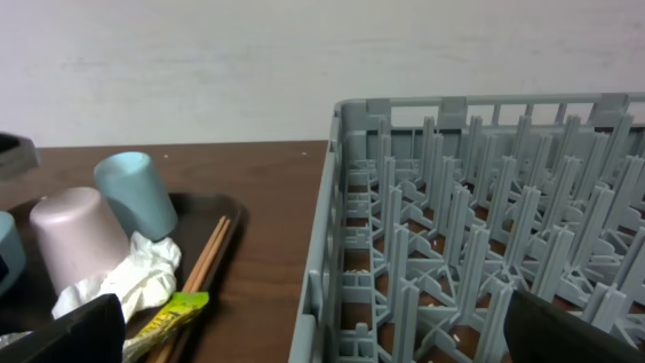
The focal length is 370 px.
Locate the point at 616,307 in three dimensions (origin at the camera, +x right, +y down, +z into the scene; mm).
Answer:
(192, 82, 242)

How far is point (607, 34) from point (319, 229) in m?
0.539

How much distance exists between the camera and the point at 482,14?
51.5 cm

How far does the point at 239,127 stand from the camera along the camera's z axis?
2.029 feet

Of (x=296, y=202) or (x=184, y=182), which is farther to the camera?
(x=184, y=182)

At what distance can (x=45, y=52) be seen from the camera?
575 mm

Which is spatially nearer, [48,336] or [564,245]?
[48,336]

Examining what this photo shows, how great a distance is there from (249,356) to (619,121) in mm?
479

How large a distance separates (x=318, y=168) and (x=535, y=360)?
46.2cm

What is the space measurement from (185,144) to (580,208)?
22.38 inches

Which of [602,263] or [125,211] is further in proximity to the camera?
[125,211]

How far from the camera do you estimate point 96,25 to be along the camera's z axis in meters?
0.551

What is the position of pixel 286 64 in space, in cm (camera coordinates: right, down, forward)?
(-5.5, -17.6, 56.3)

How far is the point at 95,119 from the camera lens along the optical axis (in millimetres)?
625

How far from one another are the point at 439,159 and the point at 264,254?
0.743 feet

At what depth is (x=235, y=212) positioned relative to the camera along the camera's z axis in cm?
43.3

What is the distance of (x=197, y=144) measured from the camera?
62.8 cm

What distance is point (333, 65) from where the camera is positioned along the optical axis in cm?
56.1

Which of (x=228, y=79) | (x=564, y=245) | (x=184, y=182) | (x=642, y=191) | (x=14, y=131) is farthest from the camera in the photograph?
(x=14, y=131)

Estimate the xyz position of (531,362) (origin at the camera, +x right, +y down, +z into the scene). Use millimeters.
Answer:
(41, 36, 73)

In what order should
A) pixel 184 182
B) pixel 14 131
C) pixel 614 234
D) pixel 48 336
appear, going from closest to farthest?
pixel 48 336 → pixel 614 234 → pixel 184 182 → pixel 14 131

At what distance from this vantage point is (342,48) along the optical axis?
54.8 centimetres

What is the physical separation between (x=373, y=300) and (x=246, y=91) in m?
0.410
